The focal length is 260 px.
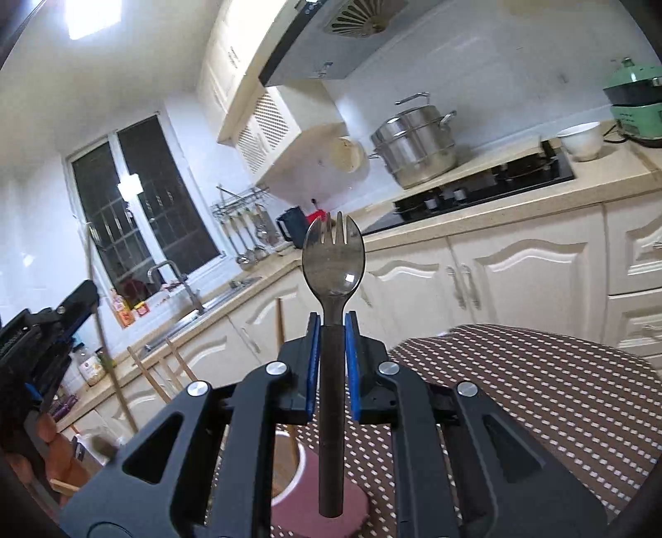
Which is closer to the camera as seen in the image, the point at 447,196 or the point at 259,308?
the point at 447,196

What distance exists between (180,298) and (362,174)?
53.33 inches

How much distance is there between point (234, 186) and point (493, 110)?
1634 millimetres

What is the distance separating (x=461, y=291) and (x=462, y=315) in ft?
0.304

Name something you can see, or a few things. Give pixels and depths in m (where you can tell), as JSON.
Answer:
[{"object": "dark red mat", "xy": [352, 509]}, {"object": "spork", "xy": [333, 257], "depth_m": 0.135}, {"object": "cup", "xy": [300, 472], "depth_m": 0.124}]

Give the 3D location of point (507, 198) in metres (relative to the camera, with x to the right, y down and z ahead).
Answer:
(0.403, -0.132, 0.472)

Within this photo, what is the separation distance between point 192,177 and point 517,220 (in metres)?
1.825

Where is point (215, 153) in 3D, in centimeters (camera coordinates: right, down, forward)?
(-85.1, -74.5, 161.8)

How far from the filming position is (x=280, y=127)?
4.002 feet

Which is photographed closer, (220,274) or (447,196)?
(447,196)

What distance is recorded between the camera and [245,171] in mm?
1736

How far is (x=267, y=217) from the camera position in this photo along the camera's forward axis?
5.818 ft

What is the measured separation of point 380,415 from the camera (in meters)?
0.062

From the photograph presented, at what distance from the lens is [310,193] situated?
6.116ft

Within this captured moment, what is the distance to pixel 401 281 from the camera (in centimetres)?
79.1

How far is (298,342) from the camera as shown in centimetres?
9.9

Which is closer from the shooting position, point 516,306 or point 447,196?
point 516,306

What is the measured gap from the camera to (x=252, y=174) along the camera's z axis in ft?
5.575
